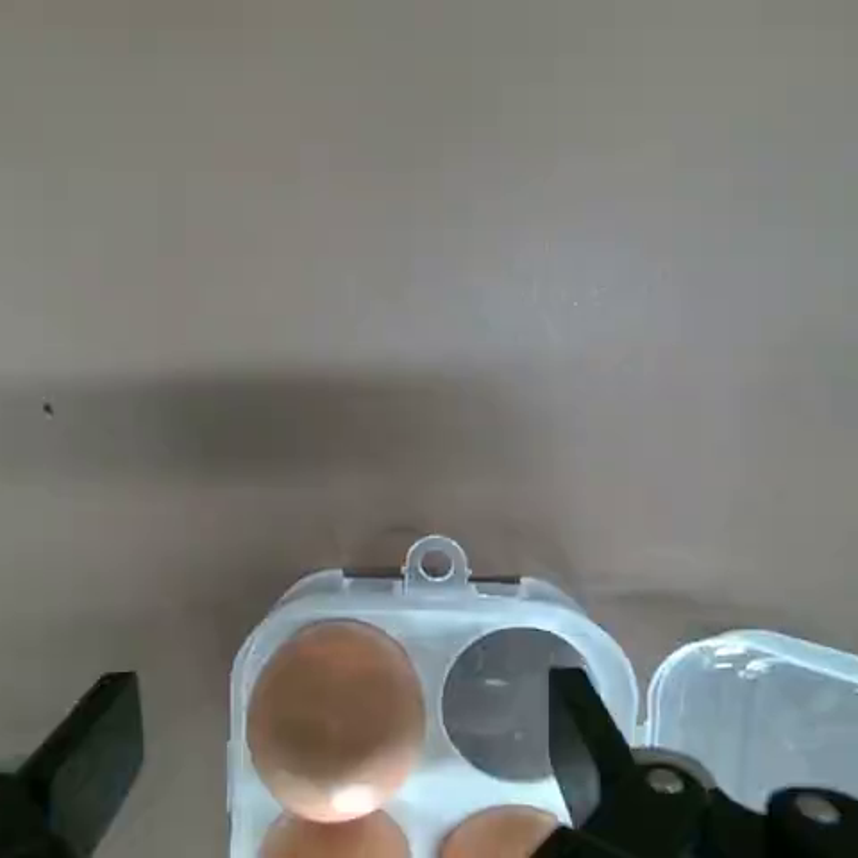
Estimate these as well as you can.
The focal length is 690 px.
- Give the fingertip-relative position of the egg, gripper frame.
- 4 millimetres to the left, 11 millimetres down, 1 millimetre forward
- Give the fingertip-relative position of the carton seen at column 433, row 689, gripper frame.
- 20 millimetres to the right, 15 millimetres down, 22 millimetres forward
